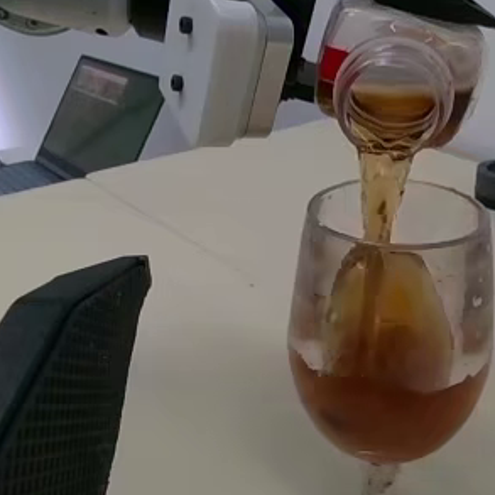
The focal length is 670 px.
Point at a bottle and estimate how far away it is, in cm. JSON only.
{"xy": [399, 71], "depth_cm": 19.9}
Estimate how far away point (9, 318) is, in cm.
7.4
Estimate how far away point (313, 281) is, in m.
0.209
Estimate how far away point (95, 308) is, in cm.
8.0
